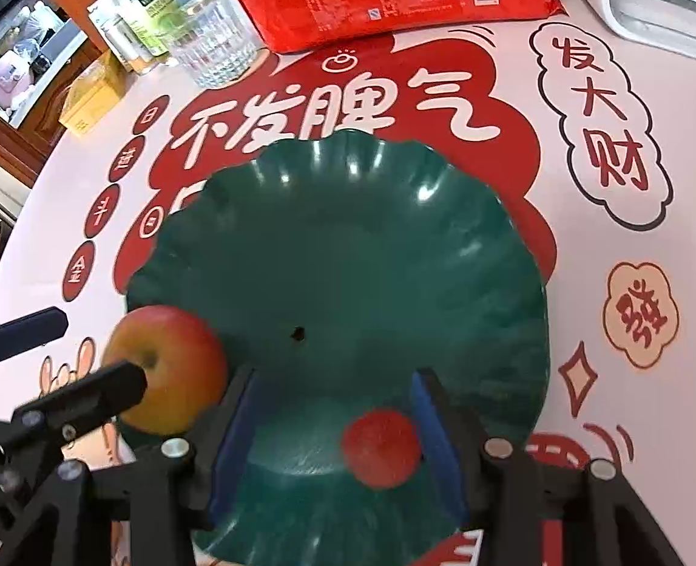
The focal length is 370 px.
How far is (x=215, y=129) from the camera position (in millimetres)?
296

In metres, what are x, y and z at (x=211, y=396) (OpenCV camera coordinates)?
(-0.066, 0.056, 0.166)

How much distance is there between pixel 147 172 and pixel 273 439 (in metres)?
0.277

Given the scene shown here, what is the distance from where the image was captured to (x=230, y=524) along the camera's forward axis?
0.483 feet

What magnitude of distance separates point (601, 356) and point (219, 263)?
0.218 m

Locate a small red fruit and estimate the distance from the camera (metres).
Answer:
[381,448], 0.133 metres

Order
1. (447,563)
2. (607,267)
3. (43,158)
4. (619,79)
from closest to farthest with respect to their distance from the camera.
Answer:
(447,563) < (607,267) < (619,79) < (43,158)

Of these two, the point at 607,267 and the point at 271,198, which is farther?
the point at 271,198

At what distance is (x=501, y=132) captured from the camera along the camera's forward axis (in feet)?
0.683

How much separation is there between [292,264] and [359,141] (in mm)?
80

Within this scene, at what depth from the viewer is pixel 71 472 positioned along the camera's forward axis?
0.191ft

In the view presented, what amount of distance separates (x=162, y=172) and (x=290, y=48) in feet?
0.552

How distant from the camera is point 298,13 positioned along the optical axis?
259mm

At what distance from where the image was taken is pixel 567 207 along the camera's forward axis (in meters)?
0.178

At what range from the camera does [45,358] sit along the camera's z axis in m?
0.262

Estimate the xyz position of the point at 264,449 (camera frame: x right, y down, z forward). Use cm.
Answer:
(-4.2, 8.4, 17.1)

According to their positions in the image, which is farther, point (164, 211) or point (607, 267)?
point (164, 211)

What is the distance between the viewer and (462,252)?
0.548 feet
